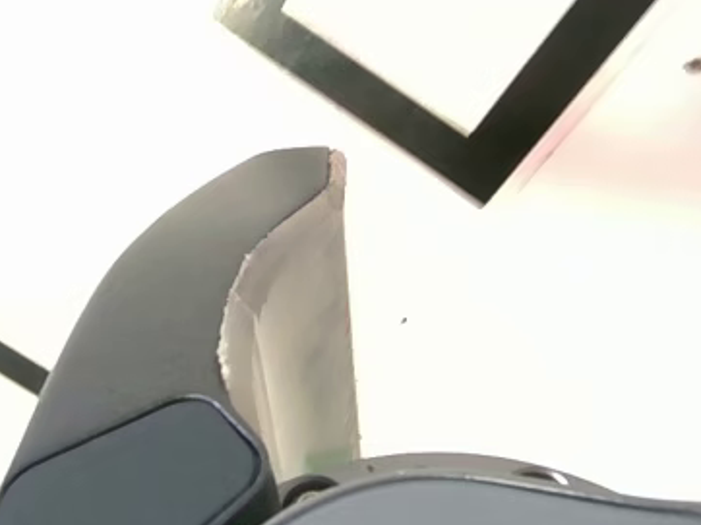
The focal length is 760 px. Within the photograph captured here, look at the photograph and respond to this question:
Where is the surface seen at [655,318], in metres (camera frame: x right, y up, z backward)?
(0.102, -0.019, -0.255)

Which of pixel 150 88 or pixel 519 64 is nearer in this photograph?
pixel 519 64

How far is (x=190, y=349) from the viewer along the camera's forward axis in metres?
0.078

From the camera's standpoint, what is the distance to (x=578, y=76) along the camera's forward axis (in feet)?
0.726

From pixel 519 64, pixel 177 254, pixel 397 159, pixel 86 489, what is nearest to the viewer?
pixel 86 489

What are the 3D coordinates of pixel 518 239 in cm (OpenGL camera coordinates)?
(5.5, 0.8, -25.0)

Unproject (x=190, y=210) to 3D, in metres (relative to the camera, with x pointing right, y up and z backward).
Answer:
(-0.020, 0.007, -0.096)

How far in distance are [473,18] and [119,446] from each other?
0.183m

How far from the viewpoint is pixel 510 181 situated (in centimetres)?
24.1

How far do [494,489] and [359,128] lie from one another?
0.192 m

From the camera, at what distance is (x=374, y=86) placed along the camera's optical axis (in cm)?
23.5

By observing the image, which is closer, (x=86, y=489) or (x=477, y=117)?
(x=86, y=489)

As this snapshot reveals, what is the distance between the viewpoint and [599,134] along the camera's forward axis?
229mm

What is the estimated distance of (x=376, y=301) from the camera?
27.3cm

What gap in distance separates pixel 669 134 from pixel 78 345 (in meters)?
0.196

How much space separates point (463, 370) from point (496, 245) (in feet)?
0.176

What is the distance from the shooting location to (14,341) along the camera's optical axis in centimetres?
31.8

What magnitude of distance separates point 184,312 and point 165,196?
196mm

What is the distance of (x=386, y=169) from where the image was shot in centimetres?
24.8

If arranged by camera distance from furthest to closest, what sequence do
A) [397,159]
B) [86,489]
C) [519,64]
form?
[397,159]
[519,64]
[86,489]

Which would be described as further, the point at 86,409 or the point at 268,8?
the point at 268,8

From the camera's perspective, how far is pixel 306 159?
0.104 m

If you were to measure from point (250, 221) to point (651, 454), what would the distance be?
238 mm
